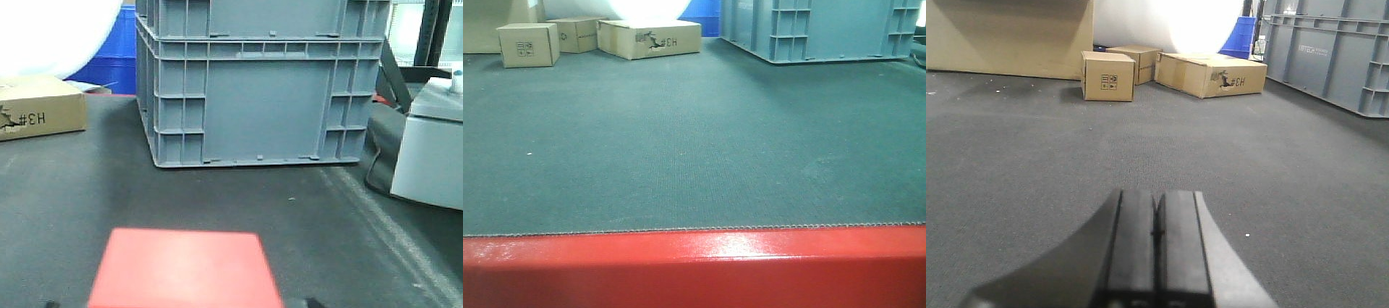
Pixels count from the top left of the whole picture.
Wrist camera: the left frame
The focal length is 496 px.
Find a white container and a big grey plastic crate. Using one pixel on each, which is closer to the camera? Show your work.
White container: at (445, 144), depth ≈ 72.0 cm
Big grey plastic crate: at (254, 75), depth ≈ 84.1 cm
Depths: 72.0 < 84.1
Closer to the camera: white container
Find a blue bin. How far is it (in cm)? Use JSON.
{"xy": [116, 44], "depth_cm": 157.8}
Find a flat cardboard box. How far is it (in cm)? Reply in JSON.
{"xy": [14, 110], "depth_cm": 100.4}
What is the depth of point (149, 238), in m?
0.105
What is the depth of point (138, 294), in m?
0.084
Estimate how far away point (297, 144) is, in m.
0.897
